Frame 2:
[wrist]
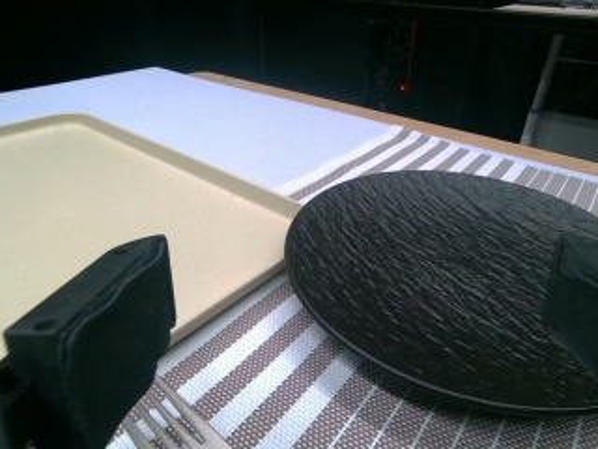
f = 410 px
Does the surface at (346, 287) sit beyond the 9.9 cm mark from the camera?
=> yes
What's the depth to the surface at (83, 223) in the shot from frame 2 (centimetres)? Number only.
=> 29.5
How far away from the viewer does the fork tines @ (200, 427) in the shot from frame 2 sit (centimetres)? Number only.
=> 16.6
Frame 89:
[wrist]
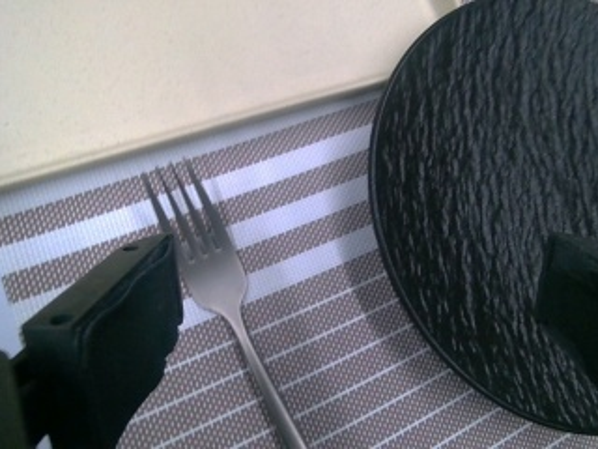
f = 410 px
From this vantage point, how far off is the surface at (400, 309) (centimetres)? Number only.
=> 18.2
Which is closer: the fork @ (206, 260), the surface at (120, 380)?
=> surface at (120, 380)
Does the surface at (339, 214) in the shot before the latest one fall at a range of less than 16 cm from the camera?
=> no
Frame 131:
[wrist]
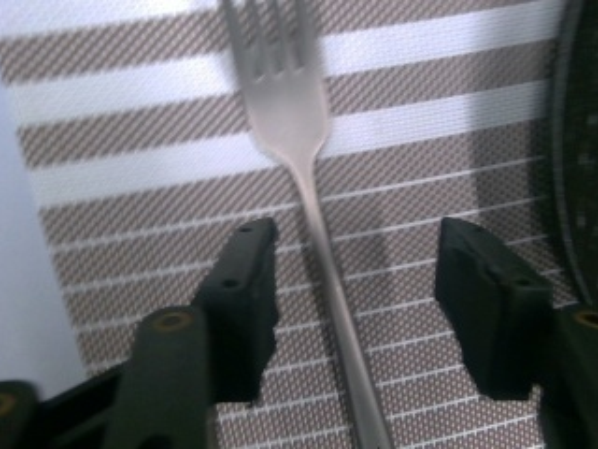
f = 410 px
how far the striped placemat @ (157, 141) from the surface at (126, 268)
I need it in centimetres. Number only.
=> 4.0
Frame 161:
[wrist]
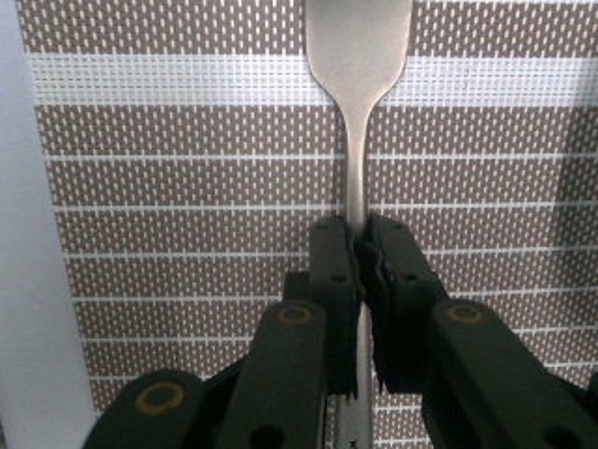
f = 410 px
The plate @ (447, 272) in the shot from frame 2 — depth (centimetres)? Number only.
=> 23.3
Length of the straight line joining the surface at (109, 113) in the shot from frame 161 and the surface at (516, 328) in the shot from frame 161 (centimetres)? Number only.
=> 12.5
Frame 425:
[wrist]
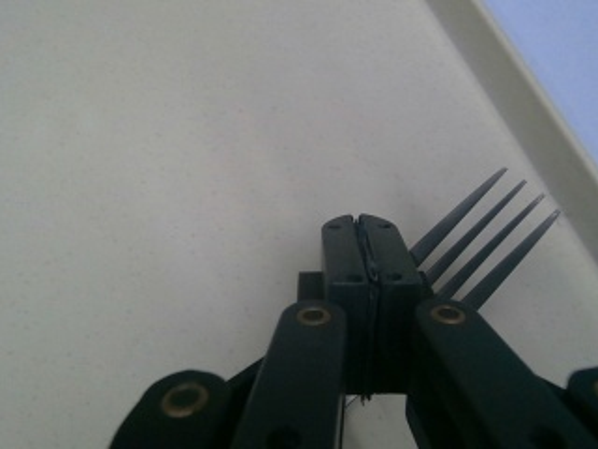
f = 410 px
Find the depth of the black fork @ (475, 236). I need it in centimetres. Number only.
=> 11.9
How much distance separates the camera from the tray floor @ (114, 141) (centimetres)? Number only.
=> 12.8
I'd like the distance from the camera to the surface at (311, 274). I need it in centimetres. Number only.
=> 9.0
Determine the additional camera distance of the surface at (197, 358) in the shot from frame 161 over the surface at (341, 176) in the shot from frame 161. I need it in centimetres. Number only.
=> 2.3
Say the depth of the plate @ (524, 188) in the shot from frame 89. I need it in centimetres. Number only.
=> 19.3
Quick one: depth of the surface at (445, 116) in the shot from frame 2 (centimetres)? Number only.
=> 181.9
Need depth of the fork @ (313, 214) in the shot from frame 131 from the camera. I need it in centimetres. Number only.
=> 12.2
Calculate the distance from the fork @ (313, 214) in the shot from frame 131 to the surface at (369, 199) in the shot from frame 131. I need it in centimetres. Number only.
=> 1.8
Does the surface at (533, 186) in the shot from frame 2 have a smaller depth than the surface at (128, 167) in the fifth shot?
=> no
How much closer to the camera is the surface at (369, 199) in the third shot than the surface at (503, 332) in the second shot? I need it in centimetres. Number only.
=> 4.8
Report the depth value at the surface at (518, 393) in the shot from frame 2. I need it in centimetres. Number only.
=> 15.2
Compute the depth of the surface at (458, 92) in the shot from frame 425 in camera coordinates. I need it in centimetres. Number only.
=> 13.3
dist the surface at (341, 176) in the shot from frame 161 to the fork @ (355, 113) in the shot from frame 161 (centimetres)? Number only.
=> 1.5
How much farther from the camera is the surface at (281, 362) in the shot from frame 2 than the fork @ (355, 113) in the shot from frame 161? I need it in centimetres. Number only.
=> 9.7
